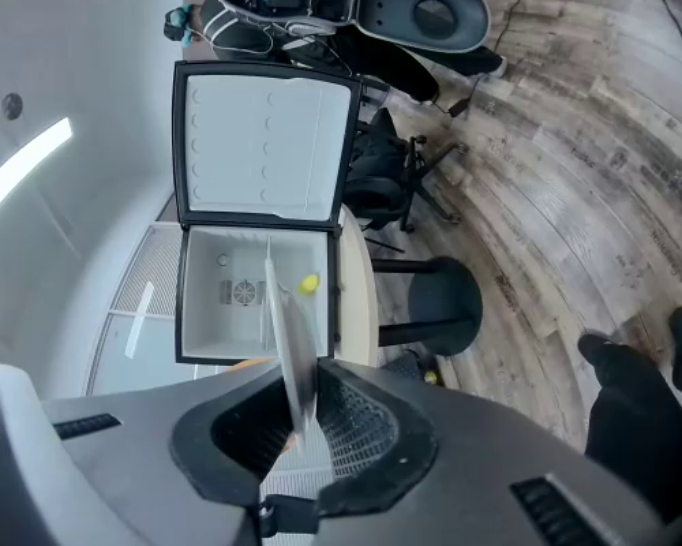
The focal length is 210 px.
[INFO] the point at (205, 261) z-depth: 598mm.
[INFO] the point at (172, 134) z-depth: 318mm.
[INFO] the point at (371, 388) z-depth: 77mm.
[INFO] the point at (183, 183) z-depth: 388mm.
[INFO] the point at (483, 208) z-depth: 865mm.
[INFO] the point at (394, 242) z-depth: 1477mm.
